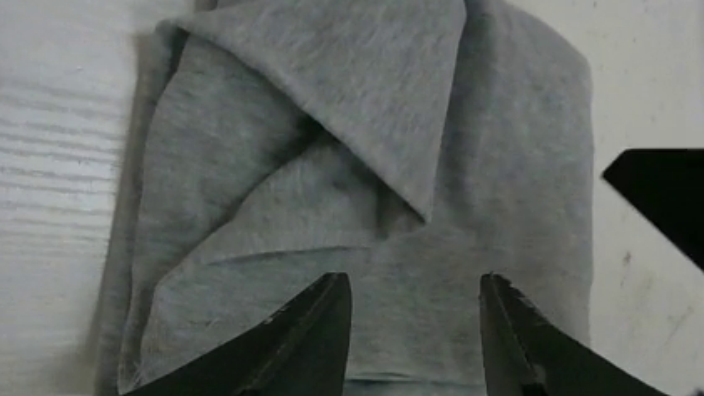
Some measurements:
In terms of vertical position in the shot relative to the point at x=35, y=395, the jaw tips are further up.
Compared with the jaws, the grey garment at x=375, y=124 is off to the left.
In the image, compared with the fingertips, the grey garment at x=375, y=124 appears higher.
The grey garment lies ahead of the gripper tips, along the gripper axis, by 2.9 in.
